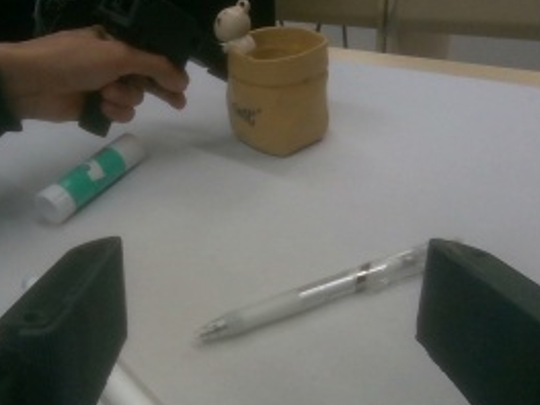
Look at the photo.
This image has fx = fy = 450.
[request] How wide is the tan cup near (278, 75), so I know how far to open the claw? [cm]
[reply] 7.4cm wide.
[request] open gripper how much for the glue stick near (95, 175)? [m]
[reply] It's about 0.026m across.
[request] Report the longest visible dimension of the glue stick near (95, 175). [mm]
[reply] 97mm end to end.
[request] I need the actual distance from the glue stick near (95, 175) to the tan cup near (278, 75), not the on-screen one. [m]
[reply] 0.153m or so.
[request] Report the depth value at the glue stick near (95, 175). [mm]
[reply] Close to 335mm.
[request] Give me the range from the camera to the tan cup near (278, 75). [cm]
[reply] The camera is 31.8cm from the tan cup near (278, 75).
